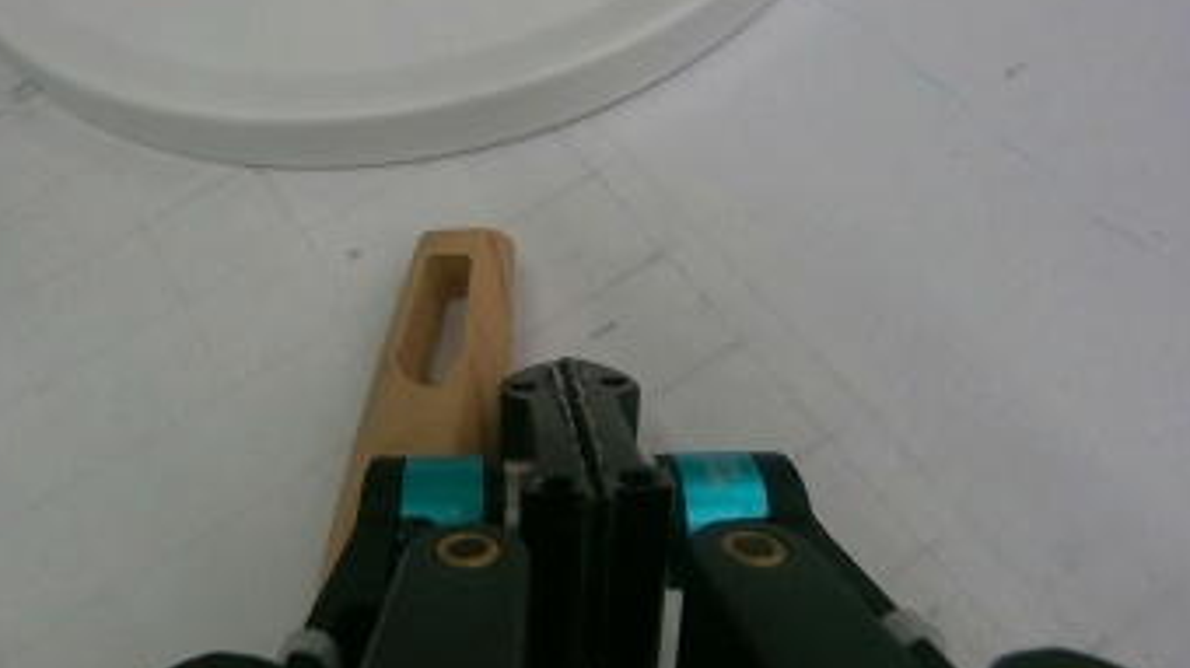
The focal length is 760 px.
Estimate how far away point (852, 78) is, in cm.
13.5
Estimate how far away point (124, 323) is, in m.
0.129
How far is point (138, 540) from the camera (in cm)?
11.4
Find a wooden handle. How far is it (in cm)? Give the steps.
Location: (421, 354)
Edge pixels: (368, 392), (499, 430)
Span in pixels = √((499 - 368)² + (430 - 392)²) = 136 px
Physical span ≈ 1.7 cm
Depth = focal length · physical span / span in pixels = 760 · 1.7 / 136 = 9.5 cm
